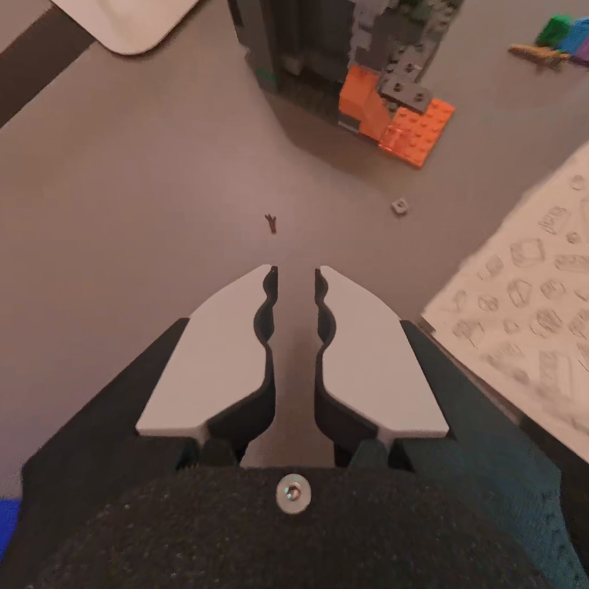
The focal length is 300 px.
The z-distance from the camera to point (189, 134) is 21.3 centimeters.
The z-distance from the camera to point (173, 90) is 21.6 centimeters.
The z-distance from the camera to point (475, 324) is 18.5 centimeters.
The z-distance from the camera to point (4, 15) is 23.0 centimeters.
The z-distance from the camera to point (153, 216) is 21.0 centimeters.
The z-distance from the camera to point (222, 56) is 21.6 centimeters.
